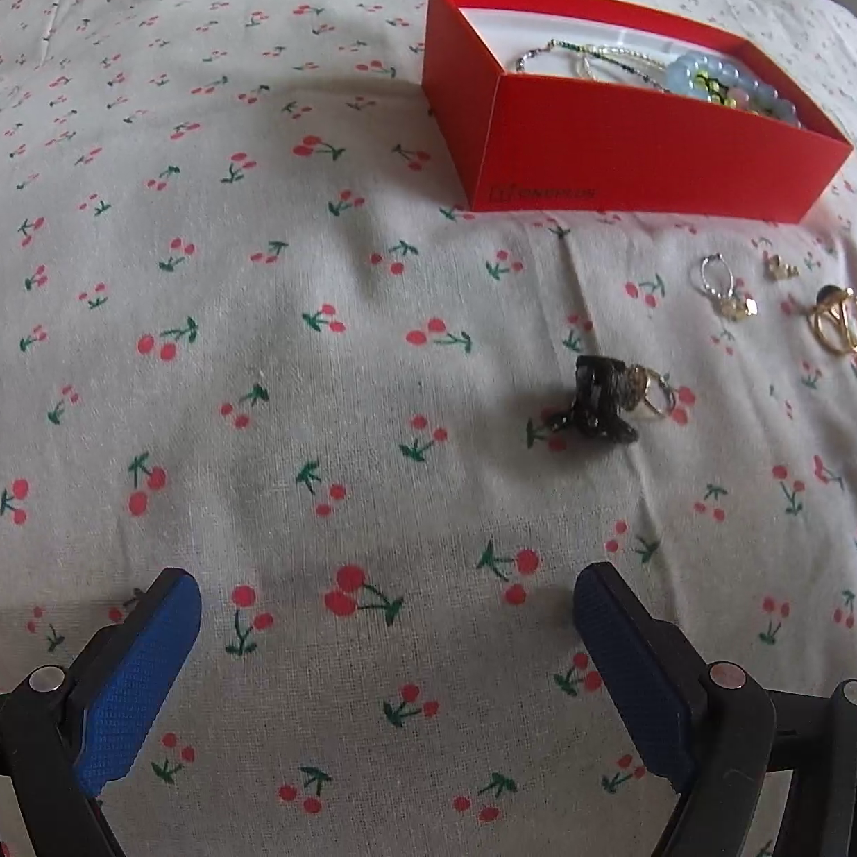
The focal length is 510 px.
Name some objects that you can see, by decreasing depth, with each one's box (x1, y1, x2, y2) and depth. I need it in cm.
- blue bead bracelet: [664, 51, 801, 127]; 15.1 cm
- gold ring: [623, 364, 677, 418]; 14.2 cm

